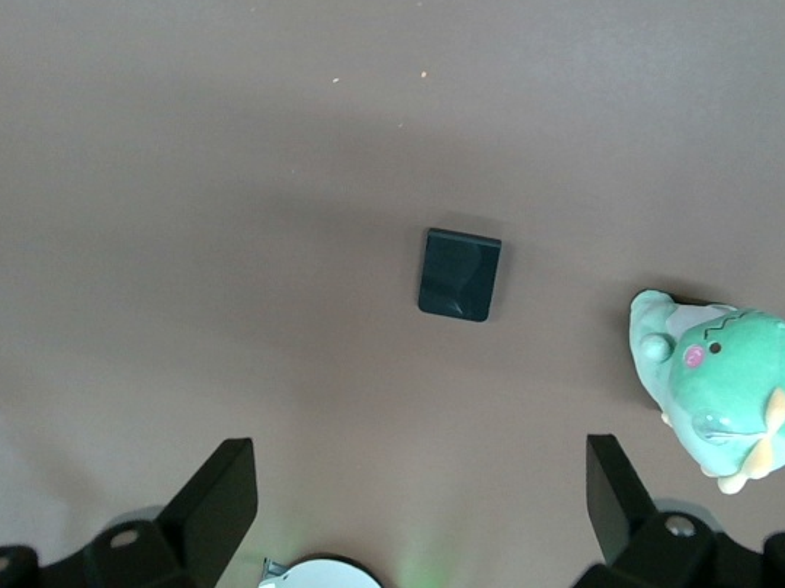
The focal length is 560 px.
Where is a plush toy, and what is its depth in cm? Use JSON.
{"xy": [734, 378], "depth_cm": 37.9}
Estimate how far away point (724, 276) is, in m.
0.529
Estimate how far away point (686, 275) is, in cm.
53.3
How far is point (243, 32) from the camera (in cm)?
52.3
